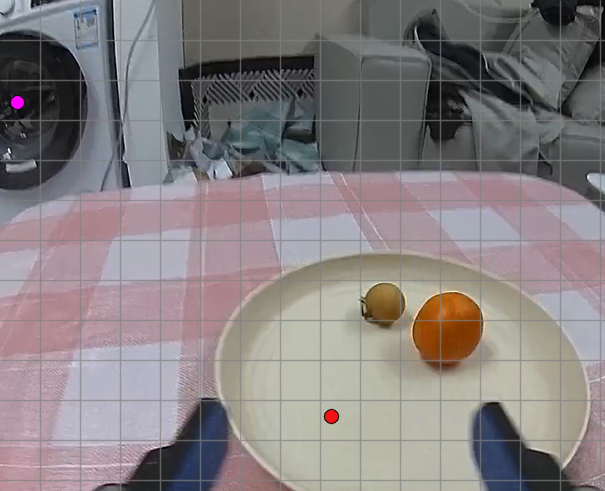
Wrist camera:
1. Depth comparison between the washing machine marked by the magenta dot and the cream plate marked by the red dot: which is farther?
The washing machine.
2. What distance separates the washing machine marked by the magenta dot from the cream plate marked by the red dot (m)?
1.506 metres.
